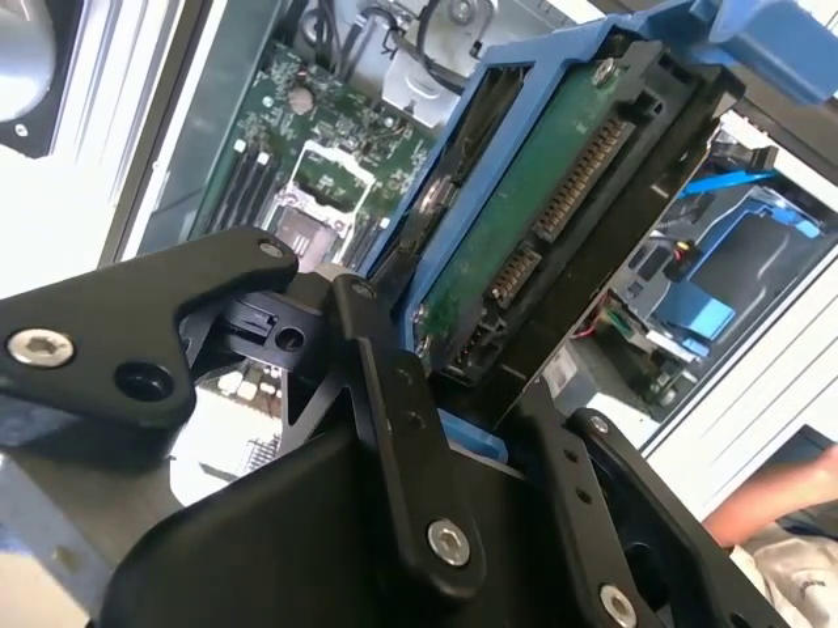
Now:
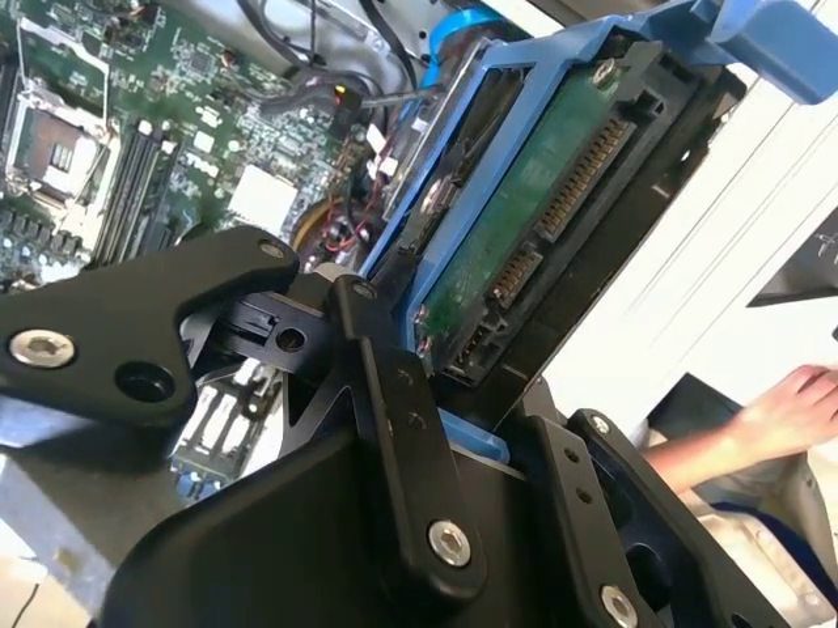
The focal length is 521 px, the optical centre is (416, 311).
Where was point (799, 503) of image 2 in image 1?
out of view
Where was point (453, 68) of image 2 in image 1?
[719, 202]
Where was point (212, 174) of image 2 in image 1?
hidden
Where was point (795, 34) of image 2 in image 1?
moved
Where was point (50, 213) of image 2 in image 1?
hidden
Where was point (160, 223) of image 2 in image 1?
hidden
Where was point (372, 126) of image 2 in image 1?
hidden
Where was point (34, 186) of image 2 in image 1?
hidden
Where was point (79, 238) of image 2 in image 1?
hidden
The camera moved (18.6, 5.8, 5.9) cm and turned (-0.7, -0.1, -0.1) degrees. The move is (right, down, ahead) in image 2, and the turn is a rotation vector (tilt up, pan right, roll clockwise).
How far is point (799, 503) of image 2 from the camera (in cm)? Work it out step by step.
Same point in image 1: out of view, so can't triangulate
Depth ≈ 100.9 cm
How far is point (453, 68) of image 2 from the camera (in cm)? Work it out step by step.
Same point in image 1: (719, 202)
Lens distortion: small
Without the rotation = (719, 202) rotated by (0.7, 0.1, 0.1) degrees = (721, 196)
Shift in x = 721 − 453 = 268 px
Pixels from centre = 721 − 416 = 305 px
Depth = (focal length × move right − pixels from centre × move ahead) ÷ shift = (521 × 18.6 − 305 × 5.9) ÷ 268 = (9690.6 − 1799.5) ÷ 268 = 7891.1 ÷ 268 = 29.4 cm
